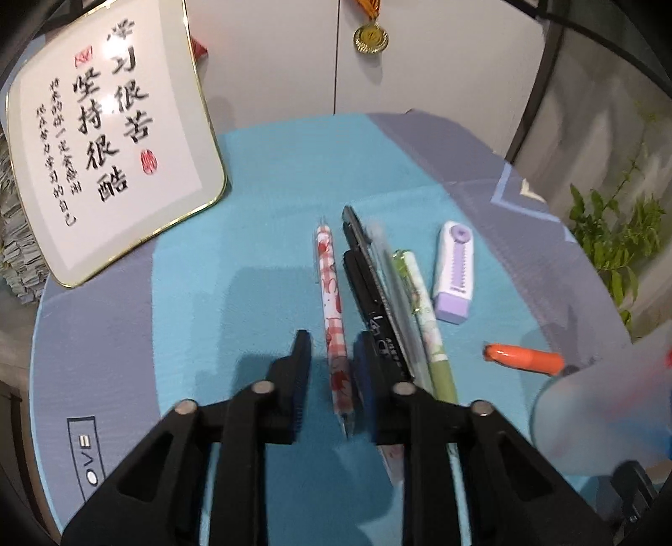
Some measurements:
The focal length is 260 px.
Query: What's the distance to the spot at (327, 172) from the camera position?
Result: 219 millimeters
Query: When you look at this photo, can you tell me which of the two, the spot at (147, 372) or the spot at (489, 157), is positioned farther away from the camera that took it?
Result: the spot at (489, 157)
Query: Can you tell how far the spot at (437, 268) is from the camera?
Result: 160 millimeters
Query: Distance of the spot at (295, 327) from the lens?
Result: 139 millimeters
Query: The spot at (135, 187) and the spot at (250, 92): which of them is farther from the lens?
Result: the spot at (250, 92)
